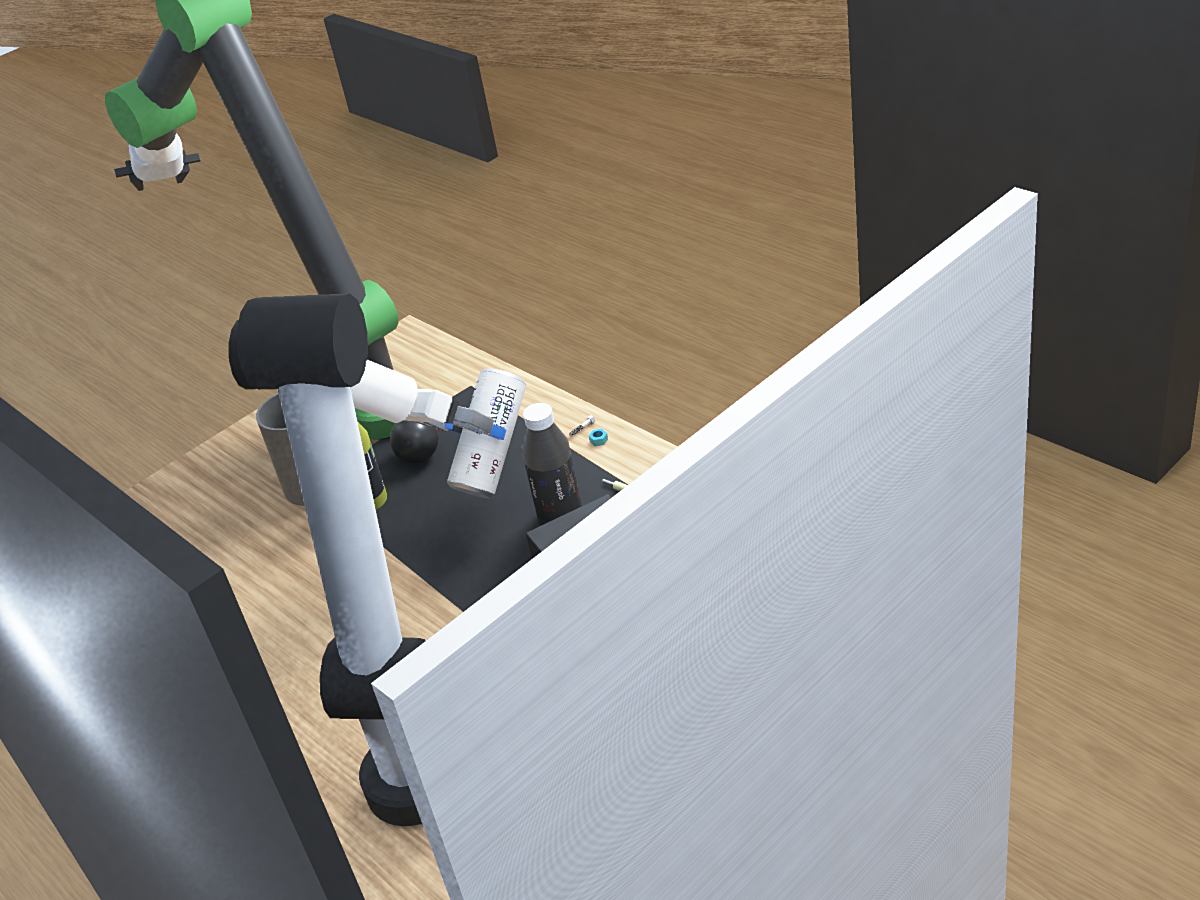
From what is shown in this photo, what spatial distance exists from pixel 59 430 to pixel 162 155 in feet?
6.278

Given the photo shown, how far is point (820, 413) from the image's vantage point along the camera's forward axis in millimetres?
1000

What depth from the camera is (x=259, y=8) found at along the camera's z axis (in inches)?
195.78

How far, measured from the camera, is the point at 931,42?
2.546 m

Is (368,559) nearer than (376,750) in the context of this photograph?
Yes

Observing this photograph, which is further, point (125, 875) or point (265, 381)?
point (125, 875)

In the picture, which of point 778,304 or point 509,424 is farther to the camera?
point 778,304

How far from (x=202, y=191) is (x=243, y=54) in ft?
9.605

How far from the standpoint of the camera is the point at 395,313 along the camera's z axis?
168.1 centimetres

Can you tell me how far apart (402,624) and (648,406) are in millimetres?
1718

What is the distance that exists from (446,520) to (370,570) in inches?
17.76

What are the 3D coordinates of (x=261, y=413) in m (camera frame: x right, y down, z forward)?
(-0.386, -0.042, 1.635)

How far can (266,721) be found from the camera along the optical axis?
2.396ft

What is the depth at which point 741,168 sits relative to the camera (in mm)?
3938

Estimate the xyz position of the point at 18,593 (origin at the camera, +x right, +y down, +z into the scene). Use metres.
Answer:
(-0.419, 0.103, 1.033)

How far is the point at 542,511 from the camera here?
1548mm

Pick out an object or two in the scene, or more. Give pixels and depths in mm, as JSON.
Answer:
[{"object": "can", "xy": [482, 448], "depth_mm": 1528}, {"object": "ball", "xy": [413, 441], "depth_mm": 1658}]

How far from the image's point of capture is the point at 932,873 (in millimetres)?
1484
